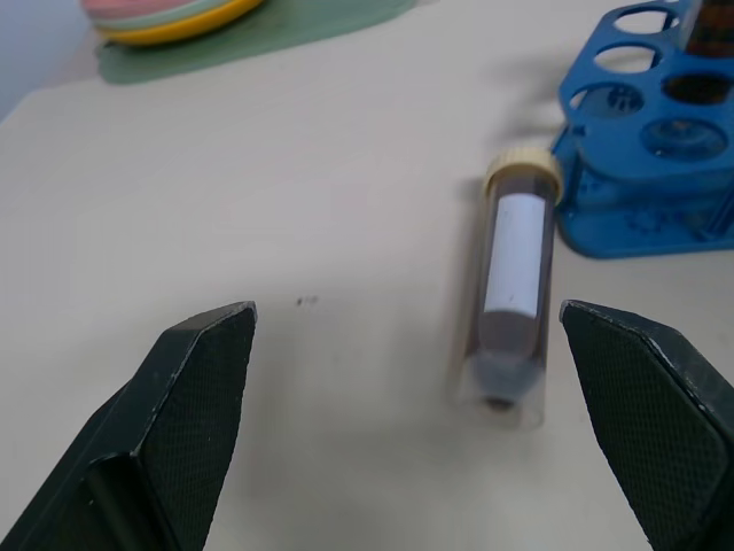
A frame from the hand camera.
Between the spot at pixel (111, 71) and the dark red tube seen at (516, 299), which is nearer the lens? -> The dark red tube seen at (516, 299)
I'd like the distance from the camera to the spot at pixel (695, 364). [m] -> 0.067 metres
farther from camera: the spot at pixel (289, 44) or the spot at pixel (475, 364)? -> The spot at pixel (289, 44)
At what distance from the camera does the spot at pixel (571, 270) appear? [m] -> 0.197 metres
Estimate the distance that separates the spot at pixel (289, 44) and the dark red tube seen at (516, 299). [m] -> 0.339 metres
